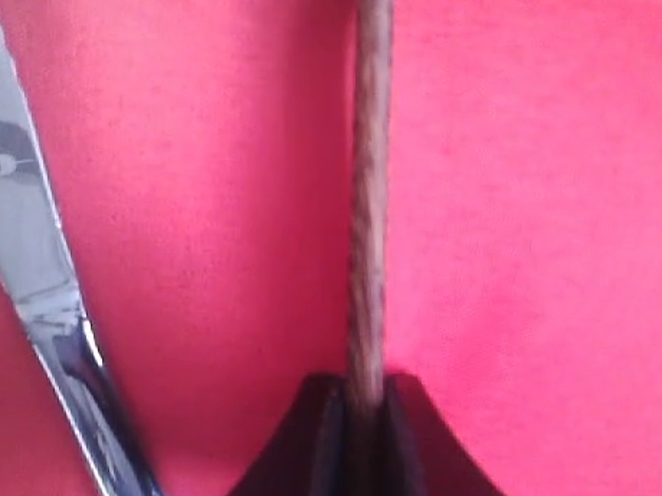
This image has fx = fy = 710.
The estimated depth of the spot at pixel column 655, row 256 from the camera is 11.2 centimeters.
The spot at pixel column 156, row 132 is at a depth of 10.8 centimeters.
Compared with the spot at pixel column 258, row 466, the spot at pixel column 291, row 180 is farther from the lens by 2.2 centimeters.
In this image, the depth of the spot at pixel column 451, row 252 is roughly 11.1 centimeters.
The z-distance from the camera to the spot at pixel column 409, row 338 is 11.4 centimeters.
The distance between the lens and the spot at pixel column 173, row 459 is 12.1 centimeters.
